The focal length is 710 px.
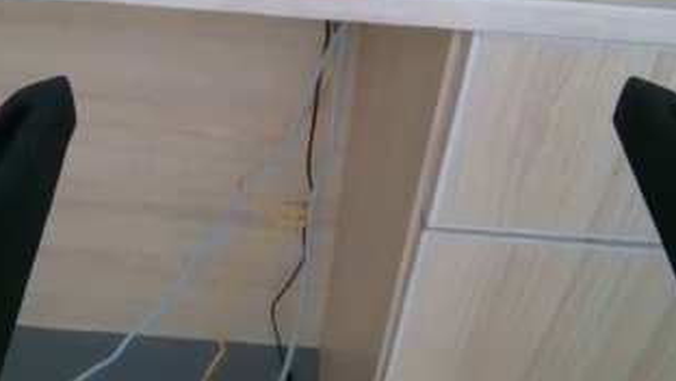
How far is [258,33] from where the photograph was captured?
2.706 ft

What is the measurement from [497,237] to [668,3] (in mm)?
164

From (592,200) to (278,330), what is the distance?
2.720ft

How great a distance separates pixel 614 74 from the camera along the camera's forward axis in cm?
35.6

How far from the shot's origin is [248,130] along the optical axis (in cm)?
92.3

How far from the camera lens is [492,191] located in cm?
41.5

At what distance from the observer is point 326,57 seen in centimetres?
82.3

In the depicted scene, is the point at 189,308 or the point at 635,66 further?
the point at 189,308

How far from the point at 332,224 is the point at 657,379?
550mm

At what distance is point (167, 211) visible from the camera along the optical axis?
1030 mm

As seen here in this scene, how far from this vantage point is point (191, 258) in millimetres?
1093

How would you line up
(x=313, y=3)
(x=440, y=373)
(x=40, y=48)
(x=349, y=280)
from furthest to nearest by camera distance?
1. (x=40, y=48)
2. (x=349, y=280)
3. (x=440, y=373)
4. (x=313, y=3)

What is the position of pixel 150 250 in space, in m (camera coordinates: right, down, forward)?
(-0.292, 0.093, 1.086)

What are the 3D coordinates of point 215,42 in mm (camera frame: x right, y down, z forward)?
(-150, -177, 833)

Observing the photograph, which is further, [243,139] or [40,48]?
[243,139]

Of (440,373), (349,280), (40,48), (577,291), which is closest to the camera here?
(577,291)

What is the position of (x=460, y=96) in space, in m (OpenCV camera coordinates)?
(0.061, -0.048, 0.364)

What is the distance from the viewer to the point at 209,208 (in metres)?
1.022

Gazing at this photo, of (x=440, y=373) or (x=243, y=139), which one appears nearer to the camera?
(x=440, y=373)

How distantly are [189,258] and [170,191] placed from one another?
139 millimetres

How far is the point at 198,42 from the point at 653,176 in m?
0.765

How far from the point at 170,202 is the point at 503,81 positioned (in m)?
0.739

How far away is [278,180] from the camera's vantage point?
38.06 inches
